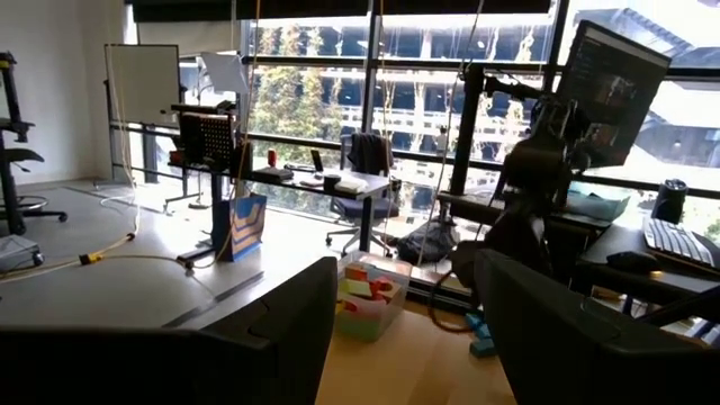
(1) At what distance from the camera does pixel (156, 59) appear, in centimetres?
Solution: Around 339.3 centimetres.
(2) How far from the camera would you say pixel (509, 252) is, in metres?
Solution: 0.430 metres.
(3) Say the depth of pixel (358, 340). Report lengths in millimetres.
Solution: Maybe 628 millimetres.
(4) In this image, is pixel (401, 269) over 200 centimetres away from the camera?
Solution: No
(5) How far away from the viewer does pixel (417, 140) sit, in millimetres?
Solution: Maybe 3370 millimetres.
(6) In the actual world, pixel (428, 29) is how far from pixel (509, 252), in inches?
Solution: They're about 125.6 inches apart.
